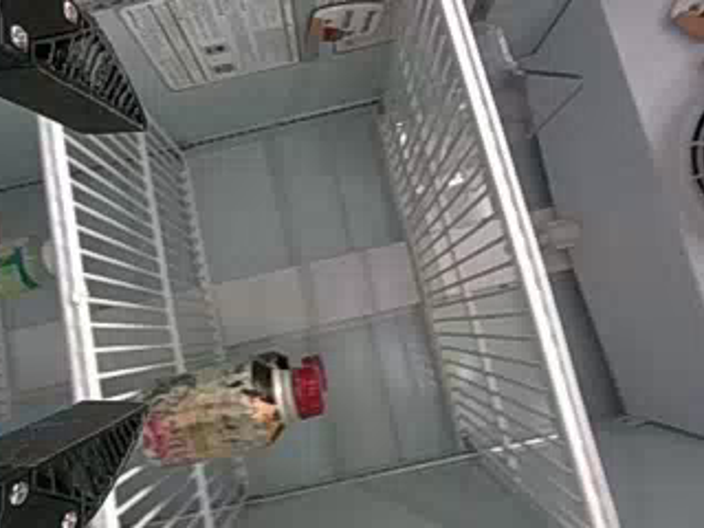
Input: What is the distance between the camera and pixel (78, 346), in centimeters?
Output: Approximately 28.4 cm.
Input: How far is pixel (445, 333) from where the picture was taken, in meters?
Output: Approximately 0.570 m.
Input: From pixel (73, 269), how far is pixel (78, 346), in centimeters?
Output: Approximately 4.9 cm.
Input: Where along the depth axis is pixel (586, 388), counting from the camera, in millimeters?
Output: Approximately 622 mm.
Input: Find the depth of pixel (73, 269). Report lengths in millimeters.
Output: Approximately 294 mm.
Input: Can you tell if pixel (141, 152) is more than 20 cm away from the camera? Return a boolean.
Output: True
